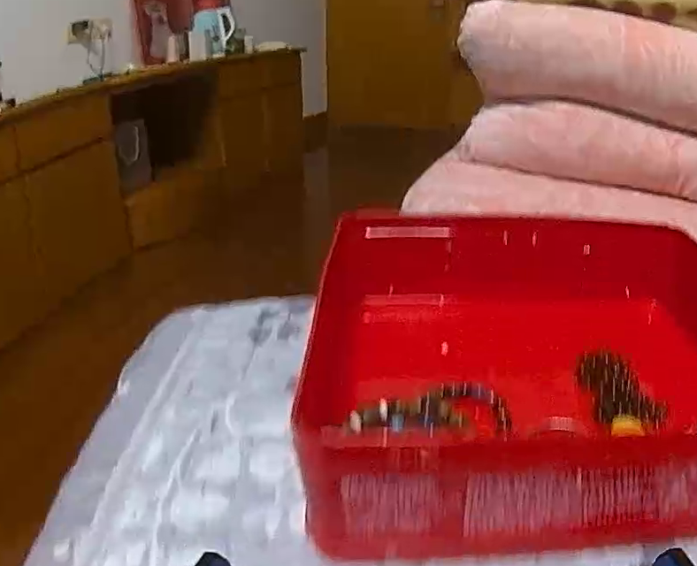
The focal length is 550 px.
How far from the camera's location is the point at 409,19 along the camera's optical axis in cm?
348.0

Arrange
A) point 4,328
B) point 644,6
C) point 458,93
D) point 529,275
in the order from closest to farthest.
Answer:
point 529,275 < point 644,6 < point 4,328 < point 458,93

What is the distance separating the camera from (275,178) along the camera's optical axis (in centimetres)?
262.6

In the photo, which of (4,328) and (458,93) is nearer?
(4,328)

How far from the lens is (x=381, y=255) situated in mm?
378

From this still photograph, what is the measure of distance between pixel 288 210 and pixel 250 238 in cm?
30.4

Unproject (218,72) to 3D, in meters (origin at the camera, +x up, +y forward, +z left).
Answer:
(0.874, 2.069, 0.545)

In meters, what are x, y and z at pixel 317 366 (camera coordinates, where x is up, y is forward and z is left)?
(-0.035, 0.231, 0.014)

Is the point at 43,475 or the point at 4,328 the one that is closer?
the point at 43,475

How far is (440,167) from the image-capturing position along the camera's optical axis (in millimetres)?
929

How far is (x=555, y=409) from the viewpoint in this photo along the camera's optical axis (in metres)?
0.273

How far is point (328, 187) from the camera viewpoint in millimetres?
2403

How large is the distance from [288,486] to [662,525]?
16.7 centimetres

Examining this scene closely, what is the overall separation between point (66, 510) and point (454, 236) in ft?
0.958

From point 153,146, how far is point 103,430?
6.503 feet

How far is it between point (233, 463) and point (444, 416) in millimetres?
108

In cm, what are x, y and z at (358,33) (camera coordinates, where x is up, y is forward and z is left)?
(182.8, 366.5, -0.5)

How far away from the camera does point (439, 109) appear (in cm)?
365.5

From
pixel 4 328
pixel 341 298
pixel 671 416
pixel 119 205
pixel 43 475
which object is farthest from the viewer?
pixel 119 205

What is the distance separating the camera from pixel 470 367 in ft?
1.035

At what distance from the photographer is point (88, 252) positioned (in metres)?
1.585

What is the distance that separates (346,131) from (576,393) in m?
3.622
